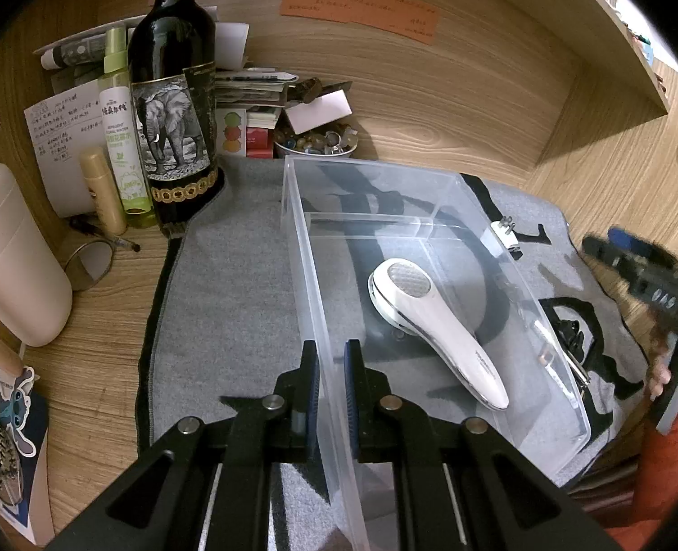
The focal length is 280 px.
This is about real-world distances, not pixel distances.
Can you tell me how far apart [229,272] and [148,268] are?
0.282 feet

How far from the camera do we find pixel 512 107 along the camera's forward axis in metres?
0.347

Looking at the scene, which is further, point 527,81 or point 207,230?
point 527,81

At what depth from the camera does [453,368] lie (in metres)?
0.176

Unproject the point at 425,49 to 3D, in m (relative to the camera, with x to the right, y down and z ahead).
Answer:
(0.123, -0.315, 0.276)

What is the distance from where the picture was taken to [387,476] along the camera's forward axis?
5.37 inches

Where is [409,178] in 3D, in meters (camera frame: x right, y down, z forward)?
(0.063, -0.087, 0.232)

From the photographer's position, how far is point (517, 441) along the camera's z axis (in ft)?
0.520

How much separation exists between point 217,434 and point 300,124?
0.304 meters

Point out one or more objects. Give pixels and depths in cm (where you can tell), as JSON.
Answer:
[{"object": "grey mat", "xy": [234, 277], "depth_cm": 21.0}, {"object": "small tube", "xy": [103, 191], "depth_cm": 18.6}, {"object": "spray bottle", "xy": [119, 124], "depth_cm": 15.4}, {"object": "clear plastic bin", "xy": [450, 187]}, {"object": "cream mug", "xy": [9, 259]}, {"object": "wine bottle", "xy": [173, 110], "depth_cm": 14.2}]

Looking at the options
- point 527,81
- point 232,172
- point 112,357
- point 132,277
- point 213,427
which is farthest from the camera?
point 527,81

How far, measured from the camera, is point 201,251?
8.42 inches

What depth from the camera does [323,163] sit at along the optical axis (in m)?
0.206

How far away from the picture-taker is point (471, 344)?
0.587 ft

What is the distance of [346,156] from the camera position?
31.0cm

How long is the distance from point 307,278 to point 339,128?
0.888 feet

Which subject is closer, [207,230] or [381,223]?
[207,230]

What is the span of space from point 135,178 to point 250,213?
0.124m
